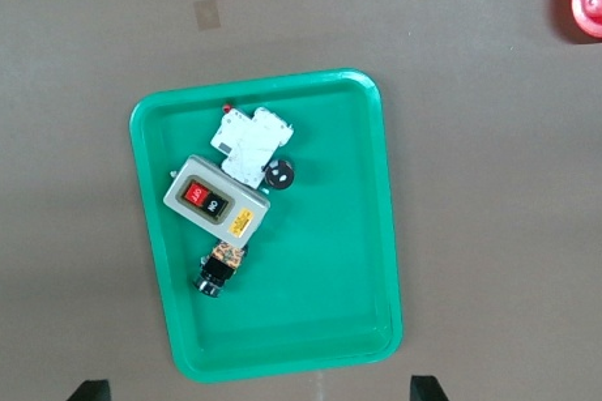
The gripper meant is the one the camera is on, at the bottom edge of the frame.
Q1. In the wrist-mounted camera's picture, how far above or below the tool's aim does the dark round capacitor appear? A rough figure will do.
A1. Target offset 56 mm up.

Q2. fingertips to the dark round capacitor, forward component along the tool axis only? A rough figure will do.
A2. 357 mm in the pointing direction.

